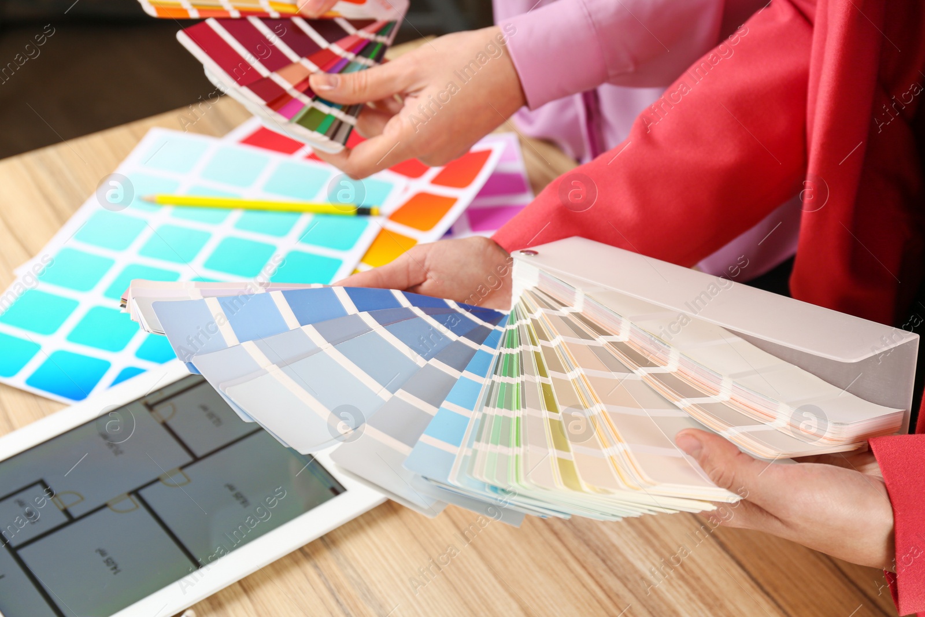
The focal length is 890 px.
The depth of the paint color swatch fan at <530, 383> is 44.0 cm.
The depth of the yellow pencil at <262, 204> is 69.2 cm.
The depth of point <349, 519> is 51.5 cm.
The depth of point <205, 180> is 71.4 cm.
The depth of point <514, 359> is 45.5 cm.
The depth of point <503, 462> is 40.6 cm.
